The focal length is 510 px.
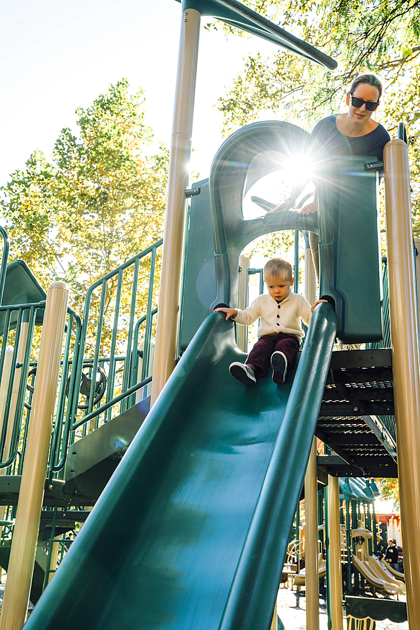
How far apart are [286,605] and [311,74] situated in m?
10.0

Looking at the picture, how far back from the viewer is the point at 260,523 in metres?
1.88

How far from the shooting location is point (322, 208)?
3.54m

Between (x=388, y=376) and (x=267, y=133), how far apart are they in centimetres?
194

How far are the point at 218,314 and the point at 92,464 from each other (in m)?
1.55

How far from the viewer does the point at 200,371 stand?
3291 mm

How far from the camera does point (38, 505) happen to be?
3.35m

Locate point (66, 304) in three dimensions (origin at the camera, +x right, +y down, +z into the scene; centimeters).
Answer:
(-104, -8, 373)

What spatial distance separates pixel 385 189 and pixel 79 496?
3.37 meters

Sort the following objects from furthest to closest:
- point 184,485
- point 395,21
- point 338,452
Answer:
point 395,21
point 338,452
point 184,485

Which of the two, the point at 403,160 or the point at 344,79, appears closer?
the point at 403,160

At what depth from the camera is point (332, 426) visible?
443 centimetres

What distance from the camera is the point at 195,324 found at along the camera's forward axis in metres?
4.08

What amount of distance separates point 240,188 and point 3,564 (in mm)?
3630

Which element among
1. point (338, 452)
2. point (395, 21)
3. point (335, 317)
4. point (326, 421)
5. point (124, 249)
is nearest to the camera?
point (335, 317)

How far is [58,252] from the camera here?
1577 cm

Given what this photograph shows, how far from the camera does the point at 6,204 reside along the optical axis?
16.4 meters

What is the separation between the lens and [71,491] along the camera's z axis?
153 inches

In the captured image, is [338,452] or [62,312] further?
[338,452]

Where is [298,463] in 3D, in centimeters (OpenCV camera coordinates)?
(37, 62, 213)

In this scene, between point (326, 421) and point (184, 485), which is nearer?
point (184, 485)

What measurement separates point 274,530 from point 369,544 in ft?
54.8

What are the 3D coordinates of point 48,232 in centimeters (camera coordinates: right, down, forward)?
(-496, -252, 1573)
